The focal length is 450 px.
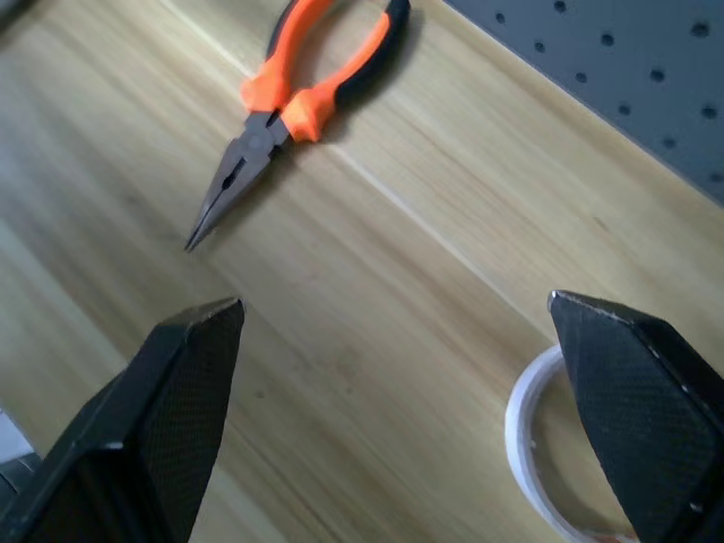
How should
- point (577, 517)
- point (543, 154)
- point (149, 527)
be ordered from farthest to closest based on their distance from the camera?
point (543, 154)
point (577, 517)
point (149, 527)

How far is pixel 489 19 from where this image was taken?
0.216 metres

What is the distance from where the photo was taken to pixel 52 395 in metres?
0.187

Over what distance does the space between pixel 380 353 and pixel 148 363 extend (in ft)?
0.417

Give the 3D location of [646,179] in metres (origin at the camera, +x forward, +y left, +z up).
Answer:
(0.196, -0.129, 0.041)

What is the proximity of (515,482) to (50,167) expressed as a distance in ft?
0.820

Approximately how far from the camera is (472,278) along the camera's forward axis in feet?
0.626

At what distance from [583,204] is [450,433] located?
11.4 cm

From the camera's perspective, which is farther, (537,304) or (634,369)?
(537,304)

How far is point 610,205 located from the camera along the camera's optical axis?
19.4 cm

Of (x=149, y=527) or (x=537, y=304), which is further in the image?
(x=537, y=304)

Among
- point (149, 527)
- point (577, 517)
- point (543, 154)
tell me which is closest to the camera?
point (149, 527)

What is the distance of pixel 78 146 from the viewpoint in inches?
8.39

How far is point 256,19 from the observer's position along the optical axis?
8.73 inches

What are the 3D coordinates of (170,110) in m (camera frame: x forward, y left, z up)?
(0.213, 0.089, 0.078)

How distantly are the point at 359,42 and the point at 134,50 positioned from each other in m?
0.113

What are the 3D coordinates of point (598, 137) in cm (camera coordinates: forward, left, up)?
(20.1, -11.1, 6.1)

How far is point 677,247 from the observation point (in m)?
0.189

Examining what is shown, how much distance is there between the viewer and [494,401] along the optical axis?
7.08 inches

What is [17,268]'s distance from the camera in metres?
0.200

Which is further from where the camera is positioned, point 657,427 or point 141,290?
point 141,290

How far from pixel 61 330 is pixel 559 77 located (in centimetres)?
25.3

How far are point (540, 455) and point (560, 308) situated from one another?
104 millimetres
